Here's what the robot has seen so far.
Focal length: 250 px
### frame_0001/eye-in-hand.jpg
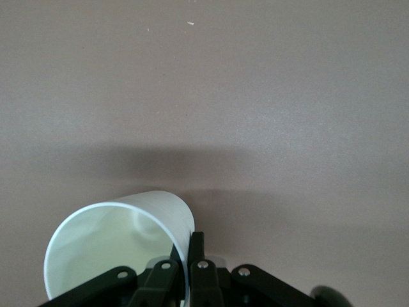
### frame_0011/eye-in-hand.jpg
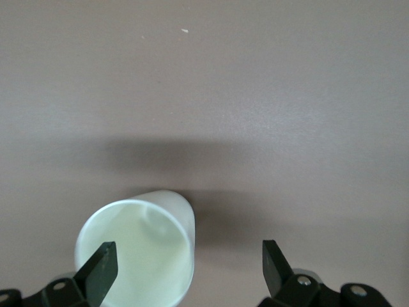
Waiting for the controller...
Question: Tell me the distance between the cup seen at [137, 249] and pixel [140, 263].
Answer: approx. 1.4 centimeters

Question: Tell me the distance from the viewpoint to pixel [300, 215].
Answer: approx. 22.6 centimeters

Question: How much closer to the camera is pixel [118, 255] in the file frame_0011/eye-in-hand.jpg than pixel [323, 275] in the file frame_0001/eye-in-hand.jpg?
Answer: 3.2 centimeters

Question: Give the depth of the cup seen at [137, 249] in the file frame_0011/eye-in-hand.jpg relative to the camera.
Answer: approx. 20.8 centimeters

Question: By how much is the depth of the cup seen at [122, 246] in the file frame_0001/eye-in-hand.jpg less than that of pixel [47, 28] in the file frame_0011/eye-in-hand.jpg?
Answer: 5.1 centimeters

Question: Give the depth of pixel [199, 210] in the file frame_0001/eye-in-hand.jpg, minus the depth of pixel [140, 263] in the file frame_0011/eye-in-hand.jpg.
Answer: 3.1 centimeters

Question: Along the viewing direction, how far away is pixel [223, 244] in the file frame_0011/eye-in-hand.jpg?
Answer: approx. 23.4 centimeters

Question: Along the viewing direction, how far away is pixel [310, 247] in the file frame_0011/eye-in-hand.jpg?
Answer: approx. 22.7 centimeters

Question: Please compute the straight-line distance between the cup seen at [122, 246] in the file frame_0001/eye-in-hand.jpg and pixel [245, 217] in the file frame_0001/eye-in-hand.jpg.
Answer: approx. 10.7 centimeters

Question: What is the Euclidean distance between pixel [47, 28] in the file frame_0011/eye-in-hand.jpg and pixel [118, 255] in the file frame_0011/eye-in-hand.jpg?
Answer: approx. 22.2 centimeters

